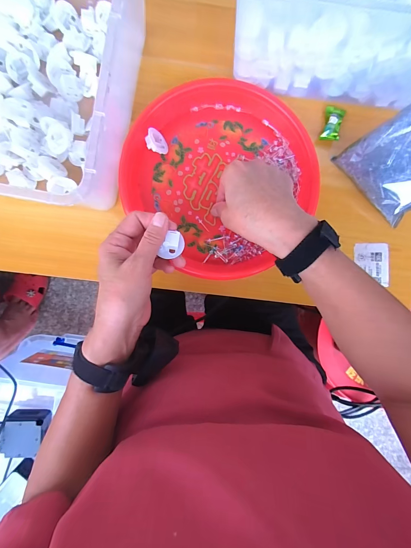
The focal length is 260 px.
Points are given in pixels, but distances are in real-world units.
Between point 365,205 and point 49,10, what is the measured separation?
0.467 m

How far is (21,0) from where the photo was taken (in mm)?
302

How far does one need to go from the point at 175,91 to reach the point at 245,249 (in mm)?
216

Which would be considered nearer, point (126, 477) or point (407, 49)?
point (126, 477)

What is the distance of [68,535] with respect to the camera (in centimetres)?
18.1

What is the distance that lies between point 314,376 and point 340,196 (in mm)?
257

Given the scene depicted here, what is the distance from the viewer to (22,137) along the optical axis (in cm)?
31.0

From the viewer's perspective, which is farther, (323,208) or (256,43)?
(323,208)

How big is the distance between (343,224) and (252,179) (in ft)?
0.639

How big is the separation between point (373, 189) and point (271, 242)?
0.198m

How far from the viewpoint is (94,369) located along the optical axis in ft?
0.806

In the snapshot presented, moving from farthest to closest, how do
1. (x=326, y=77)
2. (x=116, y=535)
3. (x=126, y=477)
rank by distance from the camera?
(x=326, y=77)
(x=126, y=477)
(x=116, y=535)

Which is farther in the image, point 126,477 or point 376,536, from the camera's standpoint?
point 126,477

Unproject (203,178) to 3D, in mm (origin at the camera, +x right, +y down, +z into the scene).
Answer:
(-3, -125, 346)

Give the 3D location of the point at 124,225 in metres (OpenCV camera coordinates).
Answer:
(-0.081, -0.048, 0.264)

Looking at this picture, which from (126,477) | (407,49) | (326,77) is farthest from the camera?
(326,77)

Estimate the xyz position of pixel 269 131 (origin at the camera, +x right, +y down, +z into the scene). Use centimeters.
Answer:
(8.5, -19.0, 35.1)

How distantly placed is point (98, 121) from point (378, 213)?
35.5 centimetres

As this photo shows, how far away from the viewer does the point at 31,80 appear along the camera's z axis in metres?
0.316

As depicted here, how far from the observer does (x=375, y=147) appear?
309 millimetres

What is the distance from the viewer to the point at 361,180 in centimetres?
33.8

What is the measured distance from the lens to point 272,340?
38.0cm

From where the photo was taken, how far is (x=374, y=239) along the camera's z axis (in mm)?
368
